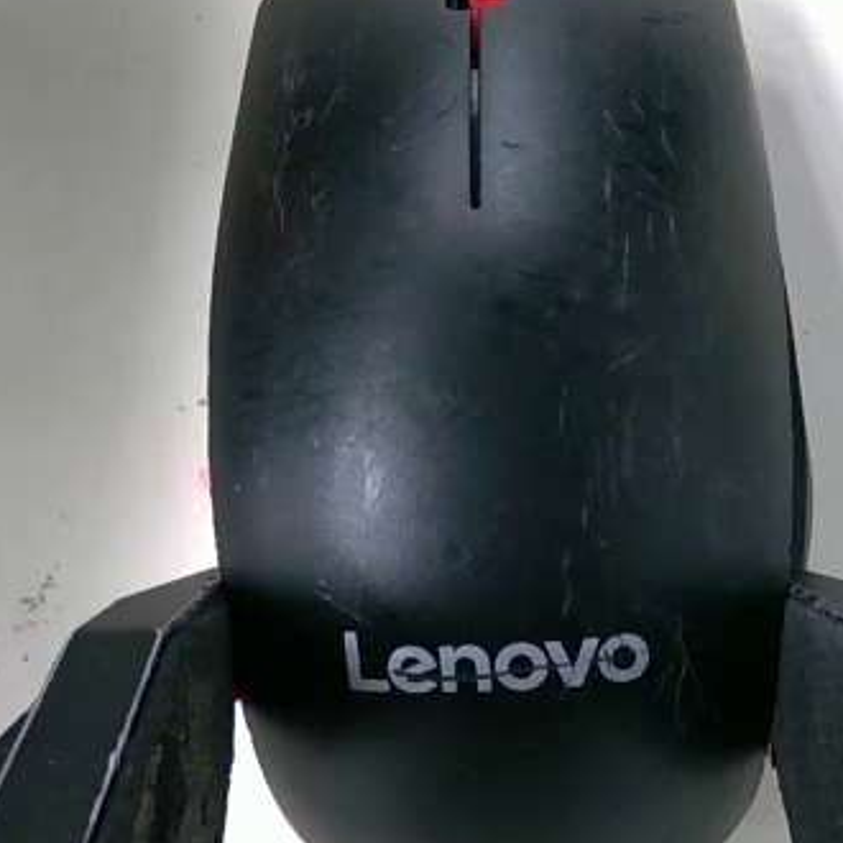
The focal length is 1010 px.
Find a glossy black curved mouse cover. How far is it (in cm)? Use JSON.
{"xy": [501, 443], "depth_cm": 8.4}
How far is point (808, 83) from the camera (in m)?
0.127
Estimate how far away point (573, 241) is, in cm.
8.8
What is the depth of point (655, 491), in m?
0.084
